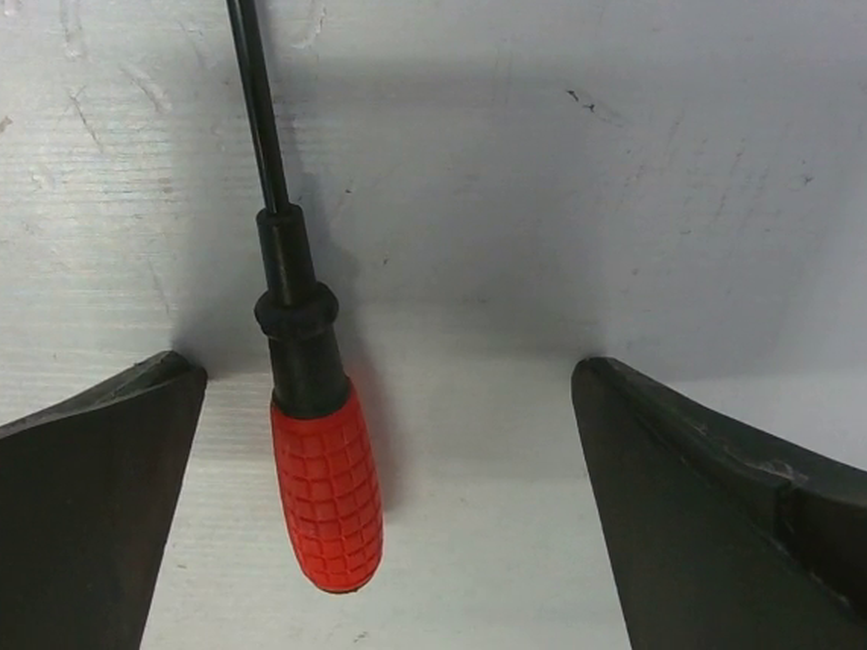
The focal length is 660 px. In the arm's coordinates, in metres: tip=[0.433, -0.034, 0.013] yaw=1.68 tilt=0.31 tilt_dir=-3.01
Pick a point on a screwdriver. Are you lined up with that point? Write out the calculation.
Screwdriver: at (328, 483)
Where the gripper would land: (383, 365)
Offset right in the picture ≈ -0.012 m
Offset up in the picture ≈ -0.017 m
Picture right, in the arm's axes = (cos(yaw), sin(yaw)) = (cos(1.68), sin(1.68)) = (-0.109, 0.994)
Picture up, in the arm's axes = (-sin(yaw), cos(yaw)) = (-0.994, -0.109)
Move = offset right × picture right + offset up × picture up = -0.012 × (-0.109, 0.994) + (-0.017) × (-0.994, -0.109) = (0.018, -0.010) m
New position = tip + move = (0.433, -0.034) + (0.018, -0.010) = (0.451, -0.044) m
Distance to move = √(0.018² + (-0.010)²) = 0.021 m
Lined up (within 0.02 m)? 0.021 ≥ 0.02, so no
